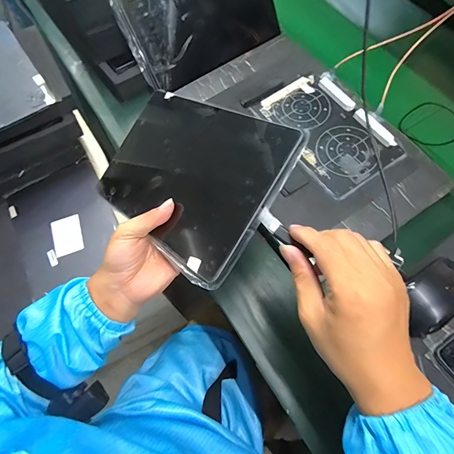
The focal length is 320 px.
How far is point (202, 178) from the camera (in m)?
0.364
